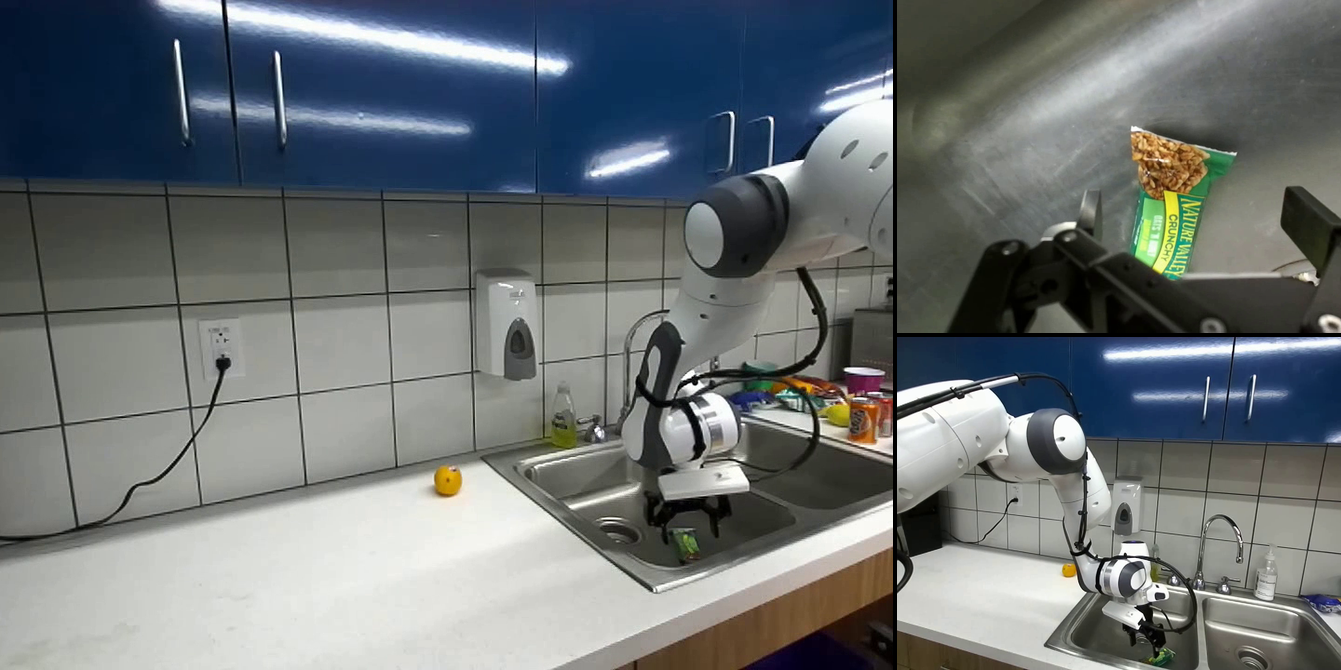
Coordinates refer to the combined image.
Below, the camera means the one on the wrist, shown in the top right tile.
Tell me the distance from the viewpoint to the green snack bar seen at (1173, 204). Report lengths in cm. 20.3
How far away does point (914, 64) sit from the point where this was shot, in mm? 156
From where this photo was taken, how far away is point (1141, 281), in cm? 8.5
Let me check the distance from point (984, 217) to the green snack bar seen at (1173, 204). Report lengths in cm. 13.1
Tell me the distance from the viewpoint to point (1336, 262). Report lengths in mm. 89
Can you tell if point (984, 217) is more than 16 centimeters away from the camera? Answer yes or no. yes
